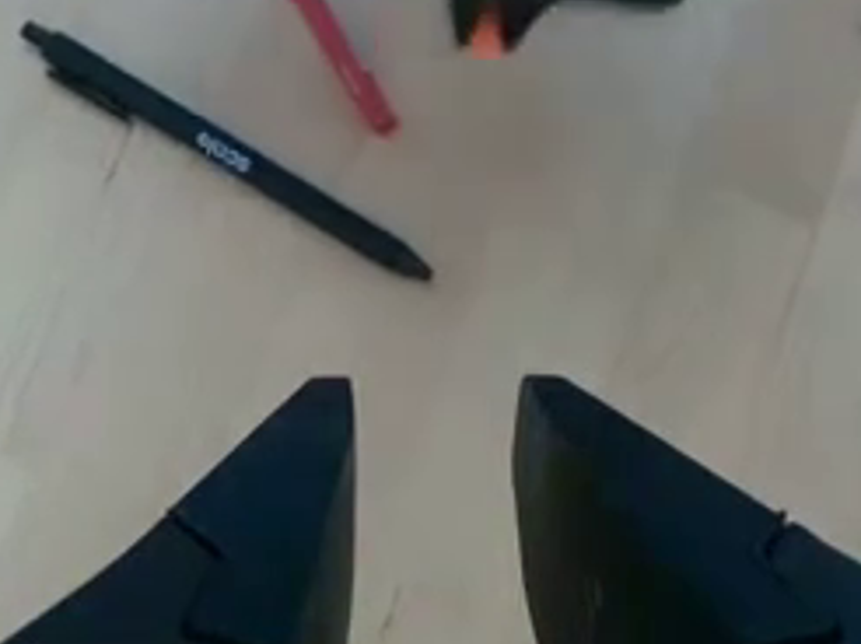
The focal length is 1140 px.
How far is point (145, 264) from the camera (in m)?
0.339
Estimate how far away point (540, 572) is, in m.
0.099
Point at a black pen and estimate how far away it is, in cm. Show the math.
Position in the image: (82, 68)
Edge pixels: (23, 35), (428, 278)
Apparent size = √((428 − 23)² + (278 − 35)²) = 472 px
True size ≈ 14.6 cm
Distance from the camera = focal length × true size / apparent size = 1140 × 14.6 / 472 = 35.3 cm
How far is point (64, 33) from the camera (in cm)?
35.5
